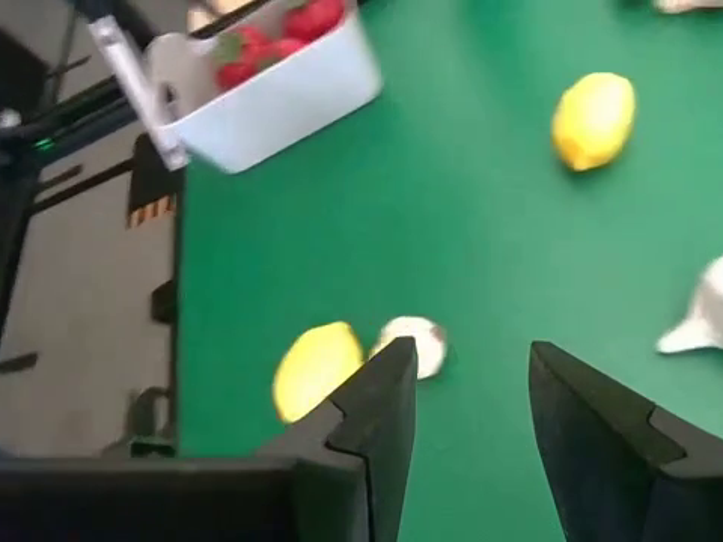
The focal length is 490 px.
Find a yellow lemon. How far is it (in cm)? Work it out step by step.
Position in the image: (598, 103)
Endpoints: (577, 169), (608, 74)
Size in the image = sqrt((608 - 577)**2 + (169 - 74)**2) = 100 px
True size ~ 6.5 cm
Depth = focal length * true size / size in the image = 490 * 6.5 / 100 = 31.9 cm
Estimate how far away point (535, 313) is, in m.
0.321
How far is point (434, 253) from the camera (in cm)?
36.5
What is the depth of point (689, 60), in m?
0.359
